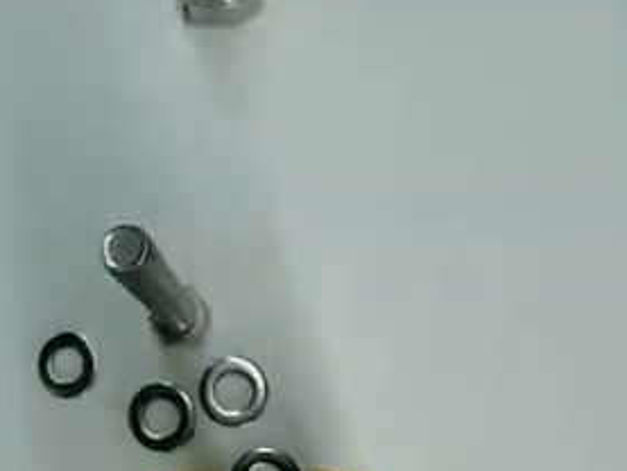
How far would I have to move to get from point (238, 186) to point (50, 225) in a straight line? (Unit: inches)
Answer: The distance is about 2.6 in.
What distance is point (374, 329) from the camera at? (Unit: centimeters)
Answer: I'd estimate 14.3 cm.
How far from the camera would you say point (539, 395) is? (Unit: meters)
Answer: It's roughly 0.142 m from the lens.
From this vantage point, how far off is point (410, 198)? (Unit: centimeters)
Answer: Depth: 16.2 cm.
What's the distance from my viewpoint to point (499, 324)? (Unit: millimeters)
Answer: Approximately 149 mm.
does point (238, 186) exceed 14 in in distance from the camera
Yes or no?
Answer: no
